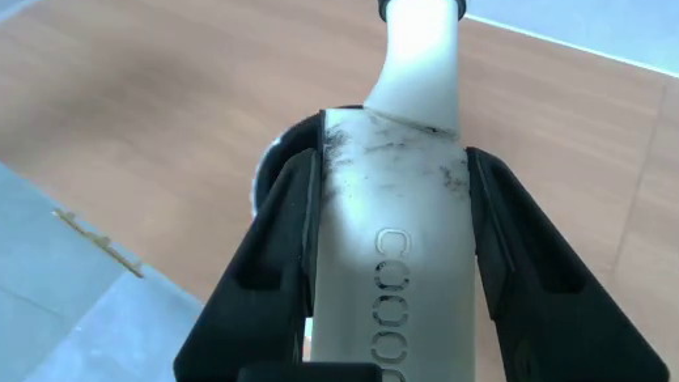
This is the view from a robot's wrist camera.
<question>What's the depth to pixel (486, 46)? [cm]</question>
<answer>about 64.5 centimeters</answer>
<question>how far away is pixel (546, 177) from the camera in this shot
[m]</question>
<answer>about 0.492 meters</answer>
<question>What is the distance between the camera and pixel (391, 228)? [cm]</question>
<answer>about 11.3 centimeters</answer>
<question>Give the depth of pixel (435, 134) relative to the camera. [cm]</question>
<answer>about 12.7 centimeters</answer>
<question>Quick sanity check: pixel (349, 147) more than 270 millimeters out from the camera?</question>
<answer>nope</answer>
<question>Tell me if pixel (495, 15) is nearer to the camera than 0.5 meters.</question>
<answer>nope</answer>
